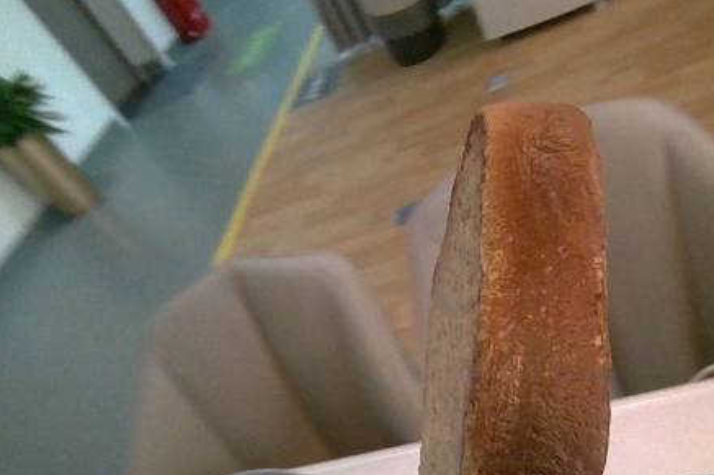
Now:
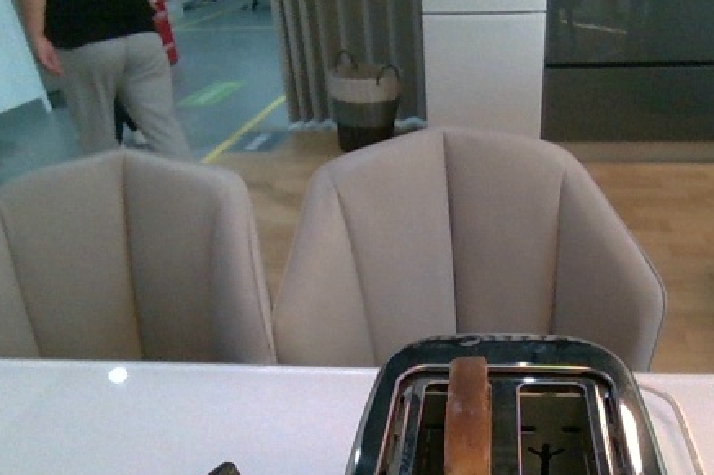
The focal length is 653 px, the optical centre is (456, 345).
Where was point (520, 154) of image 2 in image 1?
[613, 131]
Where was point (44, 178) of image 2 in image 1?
[178, 311]
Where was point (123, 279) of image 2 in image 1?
[276, 374]
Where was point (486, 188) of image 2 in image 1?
hidden
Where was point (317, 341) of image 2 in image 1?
hidden
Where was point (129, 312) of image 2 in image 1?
[291, 398]
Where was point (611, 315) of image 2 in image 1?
out of view
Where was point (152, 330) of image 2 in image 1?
[317, 409]
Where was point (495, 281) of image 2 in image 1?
[621, 265]
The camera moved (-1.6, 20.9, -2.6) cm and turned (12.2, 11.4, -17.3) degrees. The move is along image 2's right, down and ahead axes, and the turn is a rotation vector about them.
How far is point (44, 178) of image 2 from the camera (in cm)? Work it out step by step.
In image 1: (178, 311)
Lens distortion: small
With the camera's turn undone = (178, 311) rotated by (-12.2, -11.4, 17.3) degrees = (15, 341)
Disparity in y = 341 − 178 = 163 px
Pixels from centre = 341 − 345 = -4 px
Depth = (focal length × move down − pixels from centre × move ahead) ÷ disparity = (653 × 20.9 − (-4) × (-2.6)) ÷ 163 = (13647.7 − 10.4) ÷ 163 = 13637.3 ÷ 163 = 83.7 cm
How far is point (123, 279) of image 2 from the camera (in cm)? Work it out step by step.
In image 1: (276, 374)
Lens distortion: small
With the camera's turn undone = (276, 374) rotated by (-12.2, -11.4, 17.3) degrees = (98, 440)
Disparity in y = 440 − 279 = 161 px
Pixels from centre = 440 − 345 = 95 px
Depth = (focal length × move down − pixels from centre × move ahead) ÷ disparity = (653 × 20.9 − 95 × (-2.6)) ÷ 161 = (13647.7 − (-247)) ÷ 161 = 13894.7 ÷ 161 = 86.3 cm
